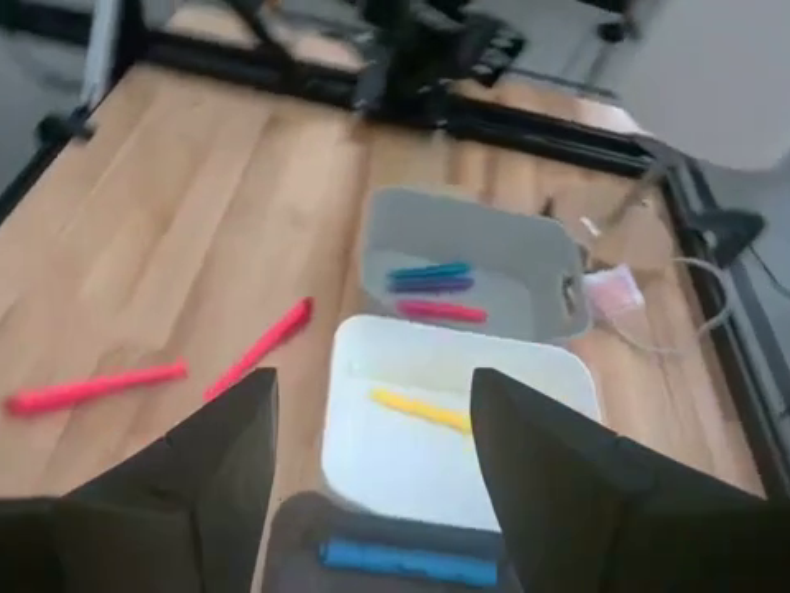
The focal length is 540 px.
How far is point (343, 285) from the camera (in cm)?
52.5
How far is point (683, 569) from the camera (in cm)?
5.2
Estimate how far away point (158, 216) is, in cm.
54.6
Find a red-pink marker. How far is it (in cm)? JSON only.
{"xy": [61, 396], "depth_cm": 40.4}
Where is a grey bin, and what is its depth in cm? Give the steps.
Pixel: (430, 229)
Opposite edges: (364, 245), (581, 285)
Size in the image = sqrt((581 - 364)^2 + (285 - 245)^2) = 221 px
Real size: about 21.0 cm
Depth = focal length * real size / size in the image = 540 * 21.0 / 221 = 51.3 cm
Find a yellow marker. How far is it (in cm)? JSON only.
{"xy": [453, 419], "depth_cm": 43.7}
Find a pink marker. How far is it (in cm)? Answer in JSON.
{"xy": [427, 310], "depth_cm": 51.0}
